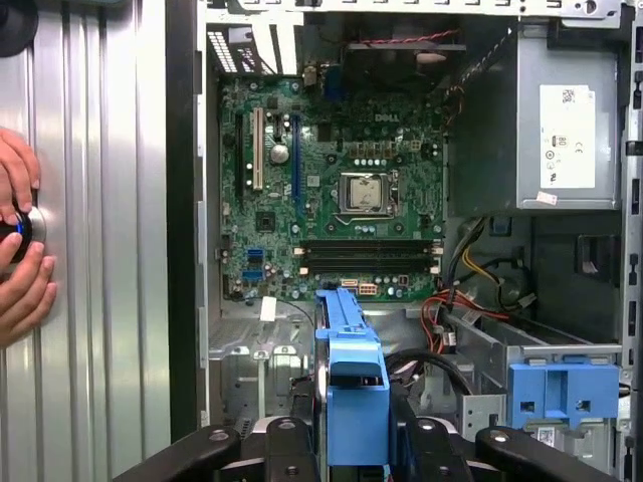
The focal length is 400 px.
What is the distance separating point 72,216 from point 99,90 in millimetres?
143

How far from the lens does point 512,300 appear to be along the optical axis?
44.7cm

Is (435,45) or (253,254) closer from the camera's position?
(435,45)

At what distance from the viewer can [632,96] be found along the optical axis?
0.29 metres

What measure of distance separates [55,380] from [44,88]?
12.91 inches

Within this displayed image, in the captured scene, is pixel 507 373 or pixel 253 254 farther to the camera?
pixel 253 254

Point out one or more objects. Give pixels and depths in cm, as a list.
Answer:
- white paper label (566, 131): 29.8 cm

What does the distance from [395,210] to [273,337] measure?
0.19 metres

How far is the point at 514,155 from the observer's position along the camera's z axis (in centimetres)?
30.2

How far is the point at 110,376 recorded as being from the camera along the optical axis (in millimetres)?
453

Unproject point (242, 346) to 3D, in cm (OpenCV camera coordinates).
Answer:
(-6.0, 7.7, 30.3)

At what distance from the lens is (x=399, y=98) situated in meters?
0.43

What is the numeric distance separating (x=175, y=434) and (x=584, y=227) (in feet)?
1.25

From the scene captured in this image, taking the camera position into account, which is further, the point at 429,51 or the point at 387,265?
the point at 387,265

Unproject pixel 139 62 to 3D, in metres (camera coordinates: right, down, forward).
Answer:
(-0.203, -0.204, 0.439)

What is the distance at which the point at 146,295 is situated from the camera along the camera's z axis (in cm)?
44.9

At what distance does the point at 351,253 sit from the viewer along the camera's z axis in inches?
16.95

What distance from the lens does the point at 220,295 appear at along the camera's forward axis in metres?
0.43
